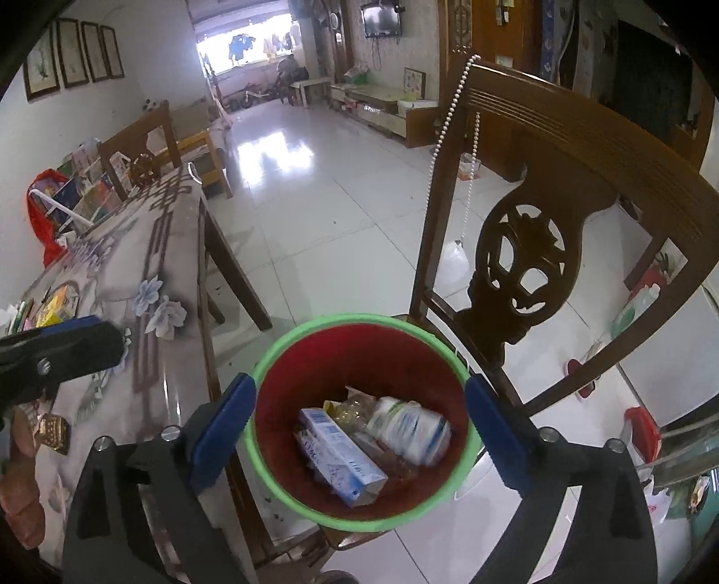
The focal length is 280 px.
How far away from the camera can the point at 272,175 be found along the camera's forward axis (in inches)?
78.89

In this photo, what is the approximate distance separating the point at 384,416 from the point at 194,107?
3595 millimetres

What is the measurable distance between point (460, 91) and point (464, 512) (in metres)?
1.043

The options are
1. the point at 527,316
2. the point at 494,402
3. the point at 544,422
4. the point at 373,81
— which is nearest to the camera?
the point at 494,402

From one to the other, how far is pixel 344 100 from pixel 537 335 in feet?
10.589

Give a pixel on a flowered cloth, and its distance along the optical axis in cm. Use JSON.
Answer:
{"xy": [135, 270], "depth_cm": 32.0}

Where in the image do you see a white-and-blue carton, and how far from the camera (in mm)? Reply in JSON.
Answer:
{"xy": [342, 458], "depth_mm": 279}

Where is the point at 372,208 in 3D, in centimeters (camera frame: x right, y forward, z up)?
(7.6, 158.1, 56.0)

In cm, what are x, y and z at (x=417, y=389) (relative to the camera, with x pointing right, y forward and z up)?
(8.4, 38.6, -12.7)

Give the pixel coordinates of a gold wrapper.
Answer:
[52,434]

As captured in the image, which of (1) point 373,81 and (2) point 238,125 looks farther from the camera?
(2) point 238,125

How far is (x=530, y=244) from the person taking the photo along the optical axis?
310 mm

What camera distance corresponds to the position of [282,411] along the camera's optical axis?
1.111 feet

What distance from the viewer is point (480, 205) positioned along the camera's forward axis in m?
1.553

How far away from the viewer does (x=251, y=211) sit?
66.83 inches

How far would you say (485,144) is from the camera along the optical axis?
1.712 meters

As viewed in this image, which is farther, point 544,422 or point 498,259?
point 544,422

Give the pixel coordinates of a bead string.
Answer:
(443,130)

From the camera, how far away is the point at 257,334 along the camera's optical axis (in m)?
1.118

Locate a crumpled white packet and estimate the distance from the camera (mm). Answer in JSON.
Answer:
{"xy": [411, 425], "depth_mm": 282}

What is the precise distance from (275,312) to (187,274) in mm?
869

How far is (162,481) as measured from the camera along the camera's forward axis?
4.3 cm
